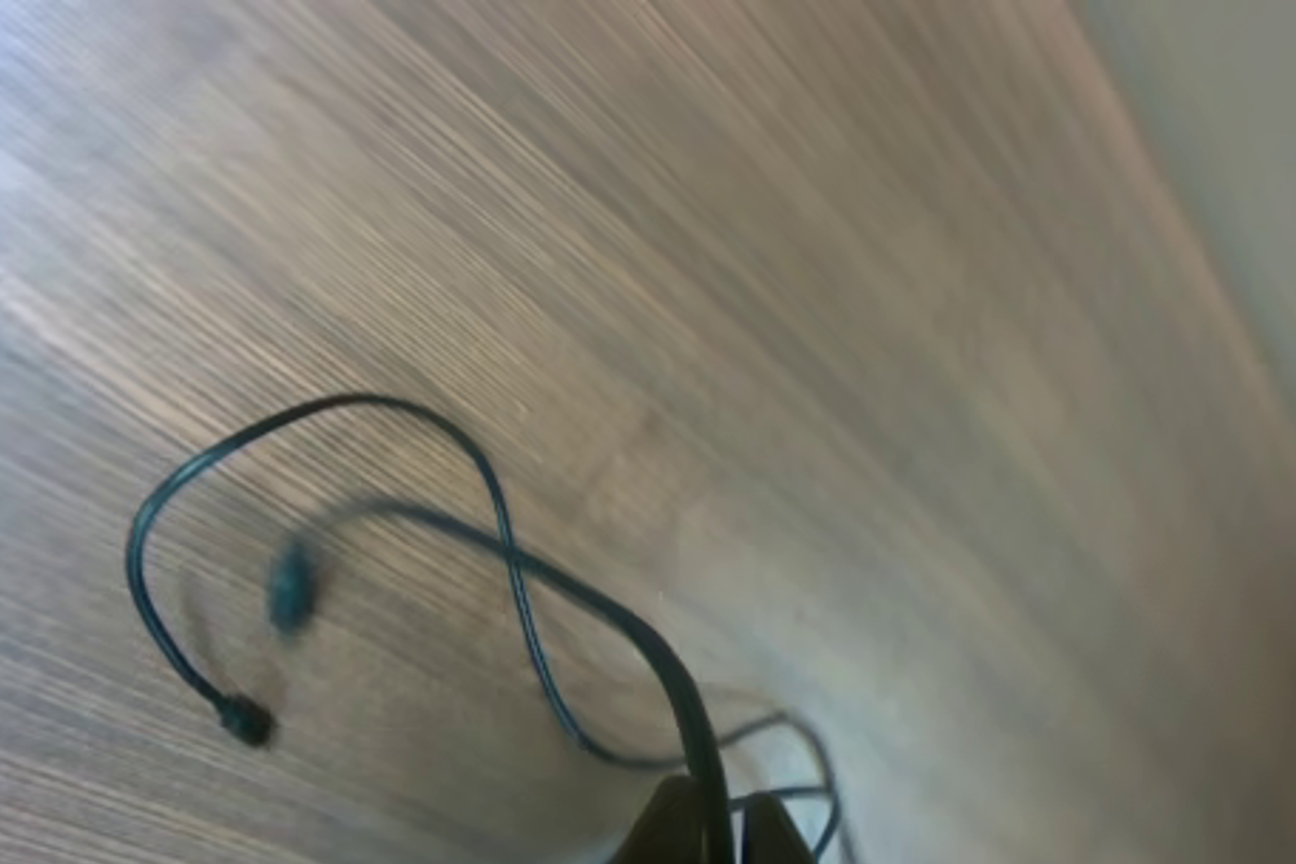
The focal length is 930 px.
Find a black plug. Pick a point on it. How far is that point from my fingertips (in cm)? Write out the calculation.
Where the fingertips would meet: at (717, 840), depth ≈ 9.5 cm
Black plug: at (291, 595), depth ≈ 27.3 cm
Ahead = object depth - fingertip depth = 27.3 - 9.5 = 17.8 cm
Right of the fingertips ≈ -12.8 cm
Down from the fingertips ≈ -1.0 cm
Distance = √(ahead² + right² + down²) = √(17.8² + (-12.8)² + (-1.0)²) = 21.9 cm
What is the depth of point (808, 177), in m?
0.357
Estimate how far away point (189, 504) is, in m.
0.255
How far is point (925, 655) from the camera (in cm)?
42.1
